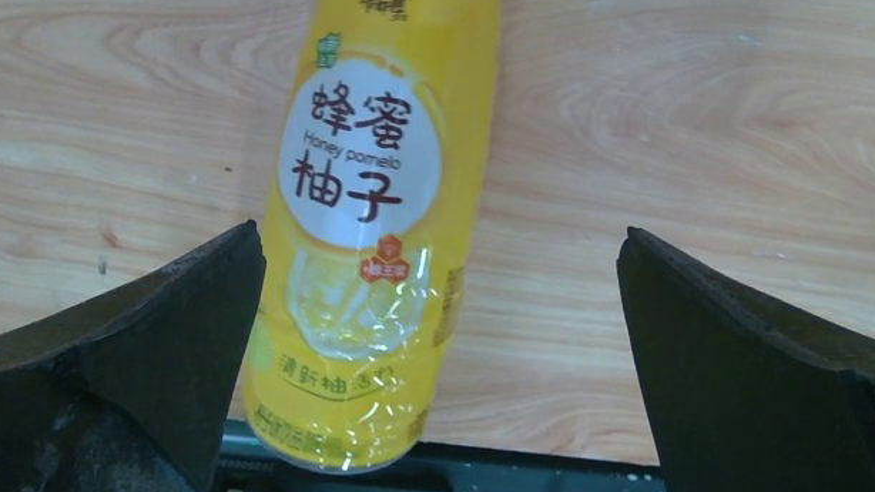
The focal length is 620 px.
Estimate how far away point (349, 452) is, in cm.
19.7
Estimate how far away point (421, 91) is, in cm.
16.4
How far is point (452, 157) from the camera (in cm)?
17.4
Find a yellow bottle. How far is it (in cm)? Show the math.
Position in the image: (374, 197)
Opposite edges: (287, 124), (484, 160)
Size in the image = √((484 - 287)² + (160 - 124)²) = 200 px
True size ≈ 5.8 cm
Depth = focal length × true size / size in the image = 620 × 5.8 / 200 = 18.0 cm
